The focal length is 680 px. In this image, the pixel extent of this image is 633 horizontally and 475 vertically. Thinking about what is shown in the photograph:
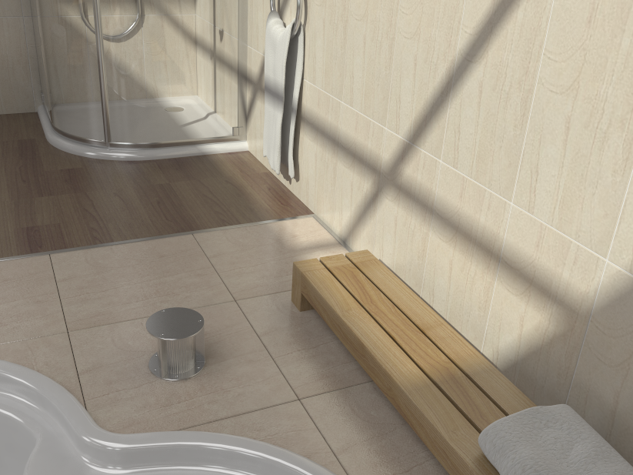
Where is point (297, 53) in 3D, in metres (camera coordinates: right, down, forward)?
(-0.07, -0.71, 2.64)

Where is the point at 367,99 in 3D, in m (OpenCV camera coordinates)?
(0.16, -0.45, 2.22)

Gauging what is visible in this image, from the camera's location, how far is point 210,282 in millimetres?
2214

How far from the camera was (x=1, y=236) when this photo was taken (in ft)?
7.93

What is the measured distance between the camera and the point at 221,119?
3.27 meters

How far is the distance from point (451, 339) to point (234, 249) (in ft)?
3.14

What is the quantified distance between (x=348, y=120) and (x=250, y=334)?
845 mm

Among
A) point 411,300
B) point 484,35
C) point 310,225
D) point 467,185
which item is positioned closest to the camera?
point 484,35

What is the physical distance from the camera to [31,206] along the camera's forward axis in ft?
8.71

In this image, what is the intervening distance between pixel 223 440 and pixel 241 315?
553 millimetres

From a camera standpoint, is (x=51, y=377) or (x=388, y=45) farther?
(x=388, y=45)

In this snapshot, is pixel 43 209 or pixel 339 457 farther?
pixel 43 209

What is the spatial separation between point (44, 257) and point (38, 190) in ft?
1.97

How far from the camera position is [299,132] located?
276 cm

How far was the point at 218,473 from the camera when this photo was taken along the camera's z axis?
1552 mm

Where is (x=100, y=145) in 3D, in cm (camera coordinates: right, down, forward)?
(-101, -43, 317)

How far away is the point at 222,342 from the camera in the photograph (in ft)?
6.33

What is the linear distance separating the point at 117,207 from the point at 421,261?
129 centimetres

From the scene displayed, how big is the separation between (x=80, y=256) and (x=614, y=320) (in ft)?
5.54

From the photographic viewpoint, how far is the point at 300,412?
1.68m

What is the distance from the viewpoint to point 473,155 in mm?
1764

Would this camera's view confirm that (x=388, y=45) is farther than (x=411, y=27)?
Yes

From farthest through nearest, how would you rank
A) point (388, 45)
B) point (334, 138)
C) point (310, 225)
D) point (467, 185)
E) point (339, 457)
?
point (310, 225)
point (334, 138)
point (388, 45)
point (467, 185)
point (339, 457)
